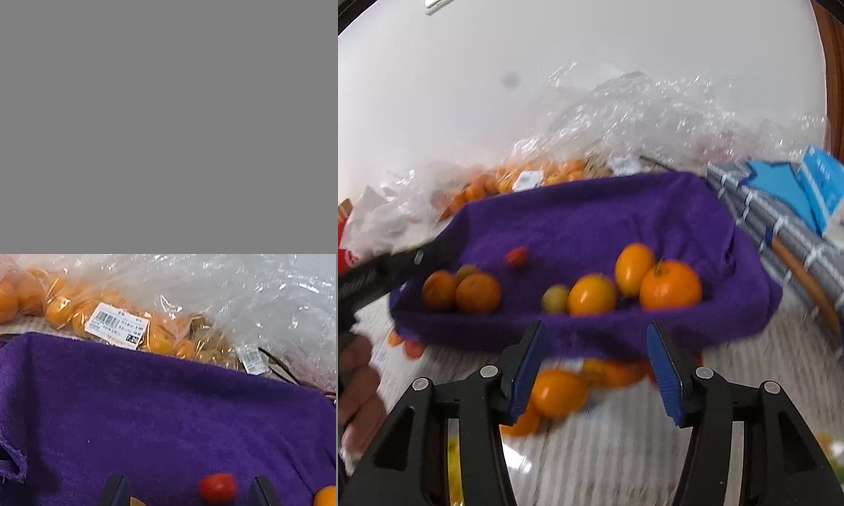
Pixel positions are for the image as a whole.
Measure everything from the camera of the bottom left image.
1. Quick check: width of the small red fruit at column 218, row 488? I need it in centimeters. Tell me briefly.
The small red fruit at column 218, row 488: about 2.6cm.
2. Say the depth of the purple towel at column 174, row 415. I need it in centimeters. Tell me briefly.
I'd estimate 26.4cm.
3. How far off is the small red fruit at column 218, row 488 from whoever took this picture? I need it in centimeters. Tell me briefly.
Depth: 19.6cm.
